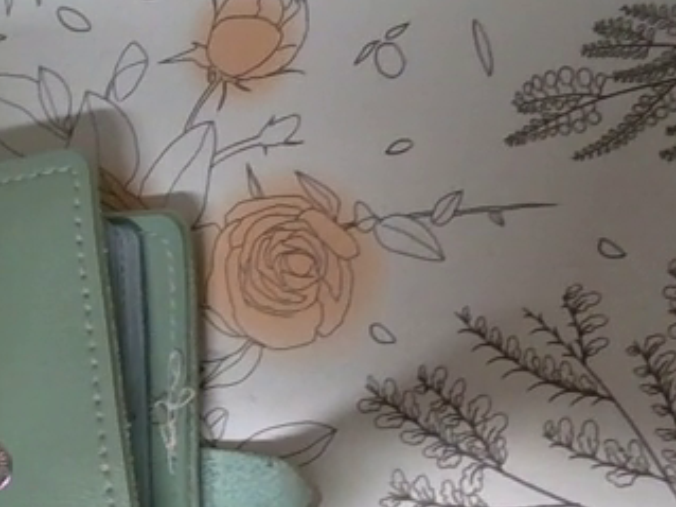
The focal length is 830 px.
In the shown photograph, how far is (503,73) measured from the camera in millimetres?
129

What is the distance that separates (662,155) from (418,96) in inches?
1.48

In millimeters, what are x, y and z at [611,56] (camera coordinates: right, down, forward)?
(40, -28, 124)

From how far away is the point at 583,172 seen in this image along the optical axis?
12.5 centimetres

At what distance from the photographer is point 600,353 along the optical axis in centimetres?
12.5

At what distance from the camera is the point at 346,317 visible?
0.137m

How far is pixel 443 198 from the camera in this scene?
132 mm

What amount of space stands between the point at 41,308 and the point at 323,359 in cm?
4.7

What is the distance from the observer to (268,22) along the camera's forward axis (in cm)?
14.1

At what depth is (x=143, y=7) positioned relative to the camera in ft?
0.486

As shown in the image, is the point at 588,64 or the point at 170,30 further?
the point at 170,30

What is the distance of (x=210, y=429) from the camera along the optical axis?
0.145 metres

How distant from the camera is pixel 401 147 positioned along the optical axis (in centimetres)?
13.4

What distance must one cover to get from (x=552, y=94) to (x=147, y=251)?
71mm

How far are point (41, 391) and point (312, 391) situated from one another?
46 mm

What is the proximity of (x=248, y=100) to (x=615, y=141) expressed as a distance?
59 millimetres

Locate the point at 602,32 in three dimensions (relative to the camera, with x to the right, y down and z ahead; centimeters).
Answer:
(3.8, -3.2, 12.4)

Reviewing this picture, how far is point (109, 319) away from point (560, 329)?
0.071m

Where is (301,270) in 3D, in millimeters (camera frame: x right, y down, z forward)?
(-6, 3, 139)
